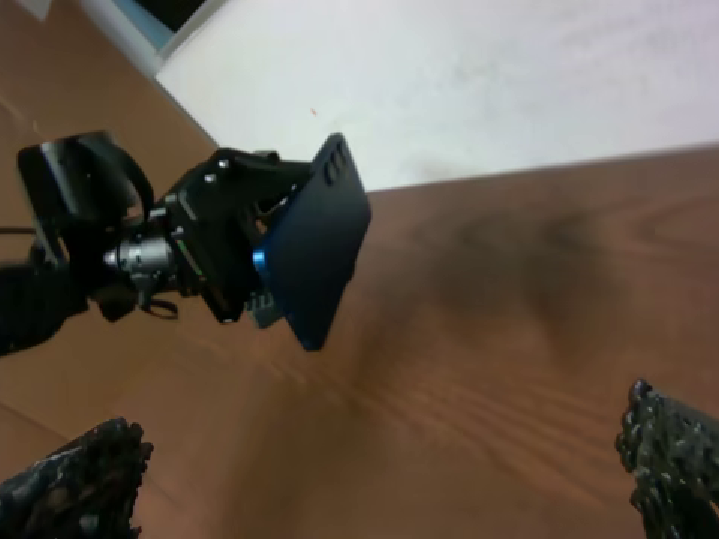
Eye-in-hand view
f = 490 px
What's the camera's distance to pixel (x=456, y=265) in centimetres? 55.2
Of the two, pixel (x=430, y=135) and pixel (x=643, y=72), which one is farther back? pixel (x=430, y=135)
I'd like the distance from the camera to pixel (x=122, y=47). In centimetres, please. 89.7
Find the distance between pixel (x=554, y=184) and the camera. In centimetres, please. 54.1
